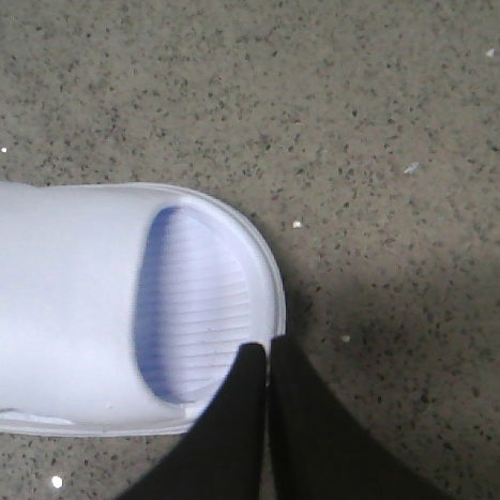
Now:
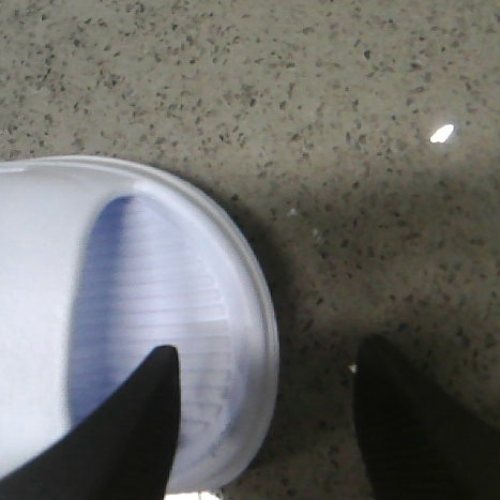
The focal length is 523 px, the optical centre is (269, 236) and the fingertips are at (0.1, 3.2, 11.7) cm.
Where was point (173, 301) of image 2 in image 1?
[206, 283]
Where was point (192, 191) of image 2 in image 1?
[223, 205]
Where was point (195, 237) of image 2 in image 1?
[224, 234]
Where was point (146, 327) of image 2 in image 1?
[185, 303]
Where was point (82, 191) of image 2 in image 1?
[144, 200]
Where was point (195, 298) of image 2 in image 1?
[222, 279]
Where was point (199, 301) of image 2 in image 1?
[225, 281]
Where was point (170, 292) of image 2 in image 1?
[204, 277]
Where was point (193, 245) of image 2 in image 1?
[222, 241]
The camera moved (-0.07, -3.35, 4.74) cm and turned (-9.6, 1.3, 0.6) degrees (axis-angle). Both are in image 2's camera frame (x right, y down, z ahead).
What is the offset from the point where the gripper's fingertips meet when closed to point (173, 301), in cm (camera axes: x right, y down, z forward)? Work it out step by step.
Same point in image 1: (206, 283)
Lens distortion: small
Without the rotation = (206, 283) rotated by (9.6, -1.3, -0.6) degrees = (194, 196)
Parallax in y = 196 − 301 = -105 px
Pixels from centre = 196 − 236 = -40 px
Depth = (focal length × move down − pixels from centre × move ahead) / parallax = (523 × (-3.35) − (-40) × 4.74) / (-105) = (-1752.05 − (-189.6)) / (-105) = -1562.45 / (-105) = 14.9 cm
Right of the camera = (x − centre x) × depth / focal length = (173 − 269) × 14.9 / 523 = -2.7 cm
Down from the camera = (y − centre y) × depth / focal length = (301 − 236) × 14.9 / 523 = 1.9 cm
From the fingertips = (right, down, depth) − fingertips = (-2.7, 1.9, 14.9) − (0.1, 3.2, 11.7) = (-2.8, -1.3, 3.2) cm
Would closing now pinch that exact spot? no
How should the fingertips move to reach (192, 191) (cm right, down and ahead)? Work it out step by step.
Same point in image 1: (223, 205)
Lens distortion: small
Without the rotation = (223, 205) rotated by (9.6, -1.3, -0.6) degrees = (209, 116)
Parallax in y = 116 − 191 = -75 px
Pixels from centre = 116 − 236 = -120 px
Depth = (focal length × move down − pixels from centre × move ahead) / parallax = (523 × (-3.35) − (-120) × 4.74) / (-75) = (-1752.05 − (-568.8)) / (-75) = -1183.25 / (-75) = 15.8 cm
Right of the camera = (x − centre x) × depth / focal length = (192 − 269) × 15.8 / 523 = -2.3 cm
Down from the camera = (y − centre y) × depth / focal length = (191 − 236) × 15.8 / 523 = -1.4 cm
From the fingertips = (right, down, depth) − fingertips = (-2.3, -1.4, 15.8) − (0.1, 3.2, 11.7) = (-2.4, -4.6, 4.1) cm
Would closing now pinch that exact spot? no
